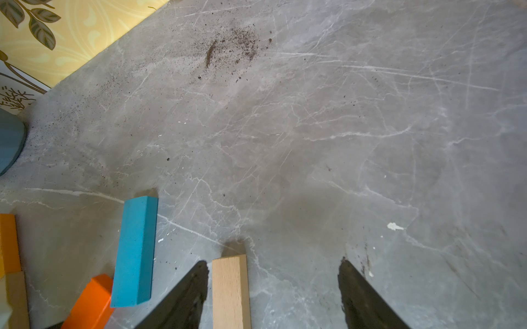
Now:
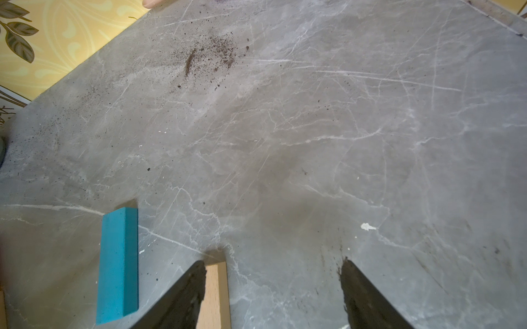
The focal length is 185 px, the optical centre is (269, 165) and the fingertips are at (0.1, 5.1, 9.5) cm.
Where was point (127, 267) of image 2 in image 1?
[144, 255]
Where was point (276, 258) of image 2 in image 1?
[298, 253]
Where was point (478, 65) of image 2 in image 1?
[517, 64]
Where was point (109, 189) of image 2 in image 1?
[128, 177]
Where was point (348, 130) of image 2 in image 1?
[375, 127]
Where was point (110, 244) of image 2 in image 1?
[129, 232]
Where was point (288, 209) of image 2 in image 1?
[310, 205]
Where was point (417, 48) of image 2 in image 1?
[451, 44]
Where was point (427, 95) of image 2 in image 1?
[461, 94]
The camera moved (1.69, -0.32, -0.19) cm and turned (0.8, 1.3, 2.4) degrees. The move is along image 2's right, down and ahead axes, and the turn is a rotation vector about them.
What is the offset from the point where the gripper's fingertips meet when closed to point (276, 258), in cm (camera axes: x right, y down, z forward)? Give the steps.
In image 1: (298, 253)
Lens distortion: small
Without the rotation = (298, 253) rotated by (-0.8, -1.3, -2.4) degrees = (298, 255)
Parallax in x = 298 - 276 = 22 px
Pixels from centre = 298 - 269 = 29 px
Depth = (focal length × move right - pixels from centre × move ahead) / parallax = (185 × 1.69 - 29 × (-0.19)) / 22 = (312.65 - (-5.51)) / 22 = 318.16 / 22 = 14.5 cm
Right of the camera ≈ 0.6 cm
Down from the camera ≈ 6.8 cm
From the fingertips = (right, down, depth) - fingertips = (0.6, 6.8, 14.5) - (0.1, 5.1, 9.5) = (0.5, 1.7, 5.0) cm
Is that point where the fingertips would close? no
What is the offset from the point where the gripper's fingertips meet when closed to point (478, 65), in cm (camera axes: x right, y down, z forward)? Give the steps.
In image 1: (517, 64)
Lens distortion: small
Without the rotation = (517, 64) rotated by (-0.8, -1.3, -2.4) degrees = (500, 60)
Parallax in x = 500 - 478 = 22 px
Pixels from centre = 500 - 269 = 231 px
Depth = (focal length × move right - pixels from centre × move ahead) / parallax = (185 × 1.69 - 231 × (-0.19)) / 22 = (312.65 - (-43.89)) / 22 = 356.54 / 22 = 16.2 cm
Right of the camera ≈ 18.3 cm
Down from the camera ≈ -8.2 cm
From the fingertips = (right, down, depth) - fingertips = (18.3, -8.2, 16.2) - (0.1, 5.1, 9.5) = (18.2, -13.3, 6.7) cm
Is that point where the fingertips would close? no
